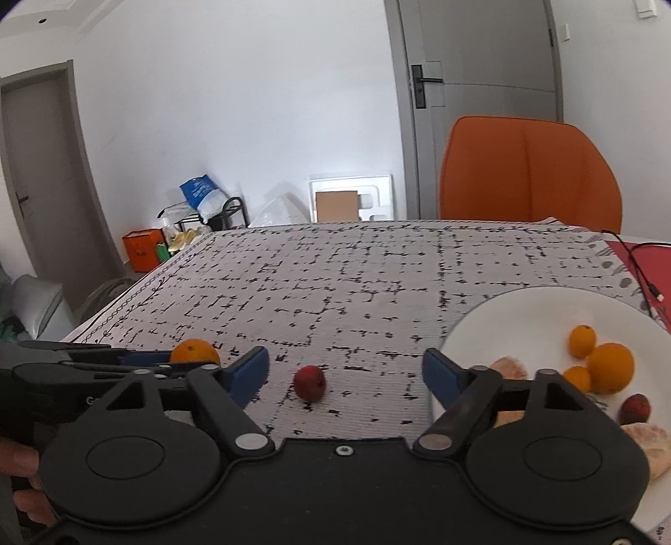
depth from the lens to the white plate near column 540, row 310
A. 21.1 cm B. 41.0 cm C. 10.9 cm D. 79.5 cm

A

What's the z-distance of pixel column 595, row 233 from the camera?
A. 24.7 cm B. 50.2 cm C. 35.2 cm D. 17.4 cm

C

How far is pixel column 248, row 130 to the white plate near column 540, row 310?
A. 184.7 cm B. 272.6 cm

A

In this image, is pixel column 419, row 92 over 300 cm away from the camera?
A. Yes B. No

B

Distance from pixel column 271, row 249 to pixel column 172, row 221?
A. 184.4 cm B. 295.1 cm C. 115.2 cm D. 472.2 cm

A

